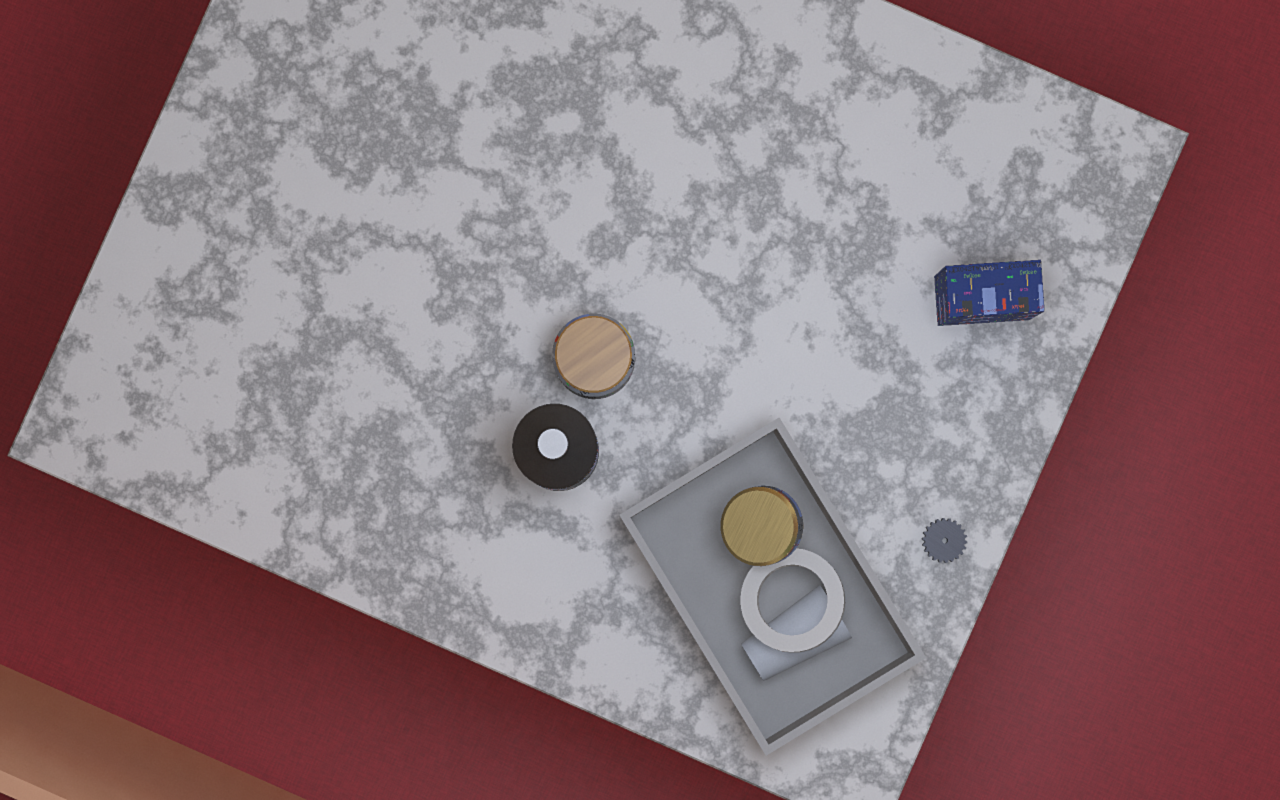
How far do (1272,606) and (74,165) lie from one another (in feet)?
5.326

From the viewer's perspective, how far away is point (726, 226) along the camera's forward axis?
14.275 feet

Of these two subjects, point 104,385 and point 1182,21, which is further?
point 1182,21

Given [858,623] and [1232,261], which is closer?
[858,623]

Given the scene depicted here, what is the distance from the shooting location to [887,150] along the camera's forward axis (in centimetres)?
435.4

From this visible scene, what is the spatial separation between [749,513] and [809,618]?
14.1cm

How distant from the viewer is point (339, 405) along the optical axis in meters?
4.344

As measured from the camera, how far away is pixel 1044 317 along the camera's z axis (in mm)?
4347

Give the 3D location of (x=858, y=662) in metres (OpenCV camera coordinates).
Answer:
(0.239, 0.287, 4.330)

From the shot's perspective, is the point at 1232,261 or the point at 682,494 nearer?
the point at 682,494

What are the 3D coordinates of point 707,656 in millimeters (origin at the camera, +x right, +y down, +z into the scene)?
(72, 273, 4214)

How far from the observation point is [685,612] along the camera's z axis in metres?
4.216

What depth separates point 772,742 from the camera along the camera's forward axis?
165.78 inches

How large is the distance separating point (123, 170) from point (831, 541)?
47.55 inches

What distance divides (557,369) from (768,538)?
0.957 ft

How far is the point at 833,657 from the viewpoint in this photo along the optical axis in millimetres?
4331

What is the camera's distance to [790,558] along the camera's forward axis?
425.2 centimetres
